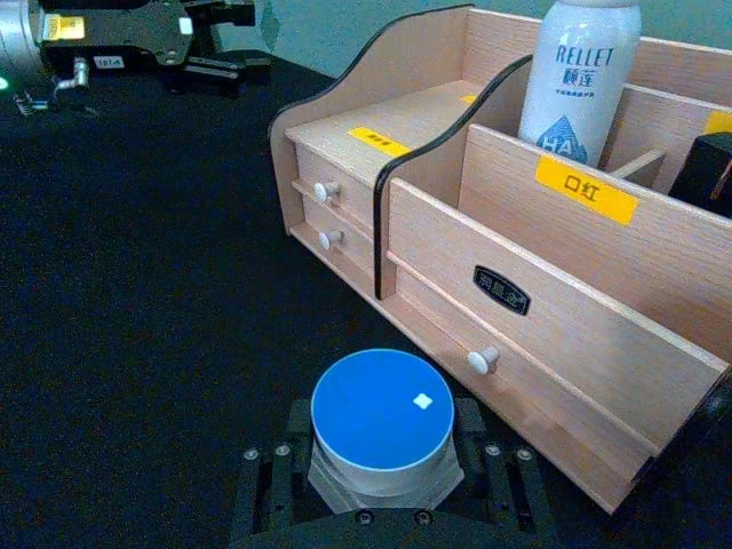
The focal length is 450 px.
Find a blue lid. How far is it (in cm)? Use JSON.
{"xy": [380, 418], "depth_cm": 14.8}
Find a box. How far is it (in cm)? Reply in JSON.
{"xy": [595, 331], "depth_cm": 16.6}
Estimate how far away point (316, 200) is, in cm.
30.8
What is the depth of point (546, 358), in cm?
19.2
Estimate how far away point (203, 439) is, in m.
0.222
